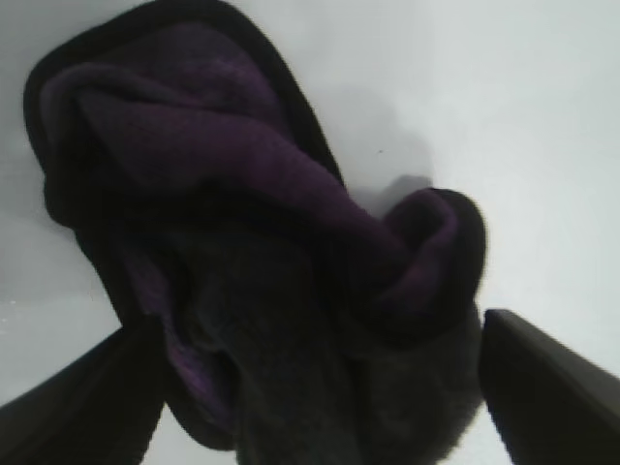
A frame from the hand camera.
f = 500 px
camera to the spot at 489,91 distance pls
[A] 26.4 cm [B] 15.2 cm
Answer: [B]
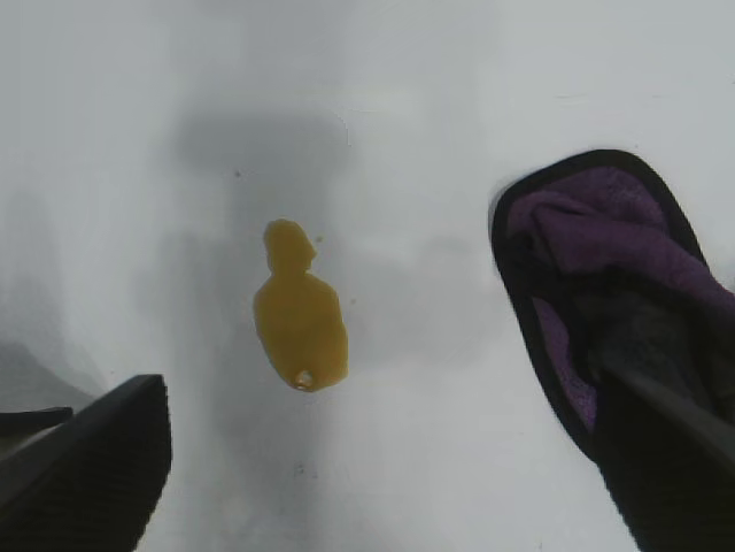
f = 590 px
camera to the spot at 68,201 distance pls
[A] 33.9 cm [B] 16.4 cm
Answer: [A]
